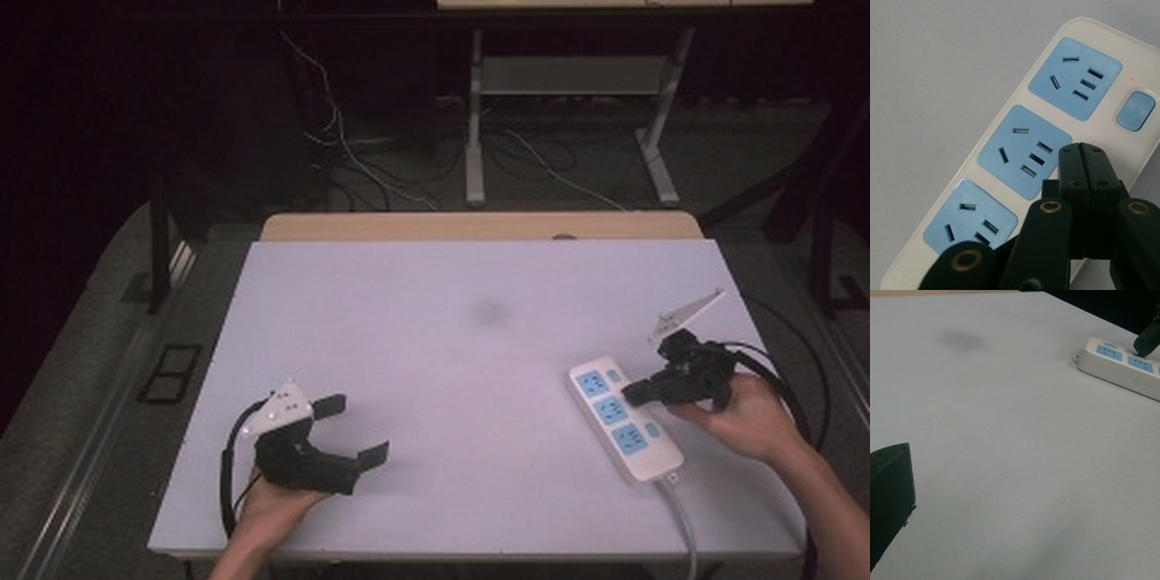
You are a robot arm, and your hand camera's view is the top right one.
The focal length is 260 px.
Tell me how far into the scene the strip at 1074,132 sits, measured from the camera. (Unit: inches)
Approx. 4.6 in
The blue switch at 1135,109 — how wide is it in reality in inches?
Approx. 0.4 in
Distance of the strip at 1074,132 relative to the blue switch at 1135,109 in inches?
Approx. 1.1 in
Need to know how long the blue switch at 1135,109 is before moving on. (Unit: inches)
Approx. 0.7 in
